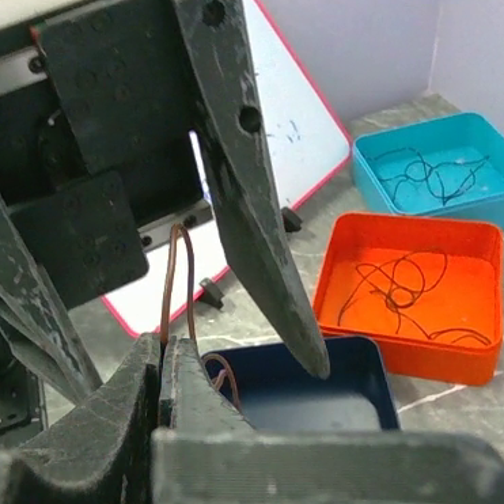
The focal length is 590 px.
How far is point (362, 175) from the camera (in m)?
0.79
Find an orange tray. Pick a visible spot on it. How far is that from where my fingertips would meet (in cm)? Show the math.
Where the fingertips would meet: pixel (169, 347), depth ≈ 14.9 cm
Orange tray: pixel (408, 292), depth ≈ 67.8 cm
Ahead = object depth - fingertip depth = 67.8 - 14.9 = 52.9 cm
Right of the fingertips ≈ 25.4 cm
Down from the fingertips ≈ 0.4 cm
Total distance = sqrt(ahead^2 + right^2 + down^2) = sqrt(52.9^2 + 25.4^2 + 0.4^2) = 58.7 cm
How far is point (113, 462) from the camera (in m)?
0.07
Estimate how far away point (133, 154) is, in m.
0.20
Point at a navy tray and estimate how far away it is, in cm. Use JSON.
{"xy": [291, 401], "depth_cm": 61.0}
